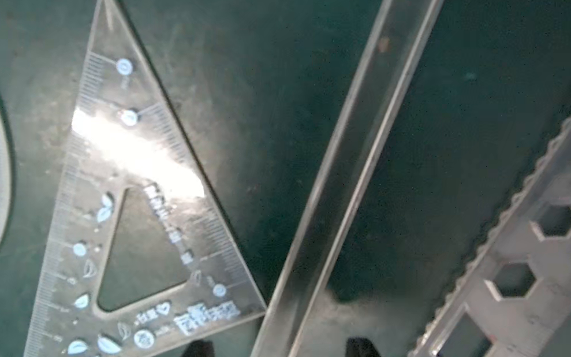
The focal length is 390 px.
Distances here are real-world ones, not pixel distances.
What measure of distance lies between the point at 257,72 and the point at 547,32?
7.1cm

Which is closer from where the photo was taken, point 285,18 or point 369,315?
point 285,18

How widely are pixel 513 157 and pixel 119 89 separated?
104 mm

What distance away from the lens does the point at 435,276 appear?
0.116m

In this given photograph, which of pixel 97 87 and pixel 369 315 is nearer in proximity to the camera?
pixel 97 87

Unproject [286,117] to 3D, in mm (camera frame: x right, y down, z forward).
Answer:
(0, -15, 101)

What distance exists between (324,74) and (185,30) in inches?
1.44

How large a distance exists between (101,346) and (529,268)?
130mm

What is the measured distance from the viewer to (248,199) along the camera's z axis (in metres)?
0.108

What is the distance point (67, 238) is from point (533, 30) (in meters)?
0.134

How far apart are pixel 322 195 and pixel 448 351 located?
0.199 feet

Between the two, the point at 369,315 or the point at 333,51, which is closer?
the point at 333,51

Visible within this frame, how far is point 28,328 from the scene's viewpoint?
0.121m

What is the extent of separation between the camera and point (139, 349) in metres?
0.123

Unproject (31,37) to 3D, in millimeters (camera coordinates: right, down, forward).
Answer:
(-65, -34, 93)

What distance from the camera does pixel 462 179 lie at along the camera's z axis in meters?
0.107

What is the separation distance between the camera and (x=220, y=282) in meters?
0.116

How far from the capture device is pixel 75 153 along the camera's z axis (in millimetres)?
103

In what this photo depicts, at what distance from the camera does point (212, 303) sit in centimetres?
11.8

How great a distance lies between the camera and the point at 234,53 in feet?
0.314

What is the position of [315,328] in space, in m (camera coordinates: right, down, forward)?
(0.009, 0.042, 0.121)
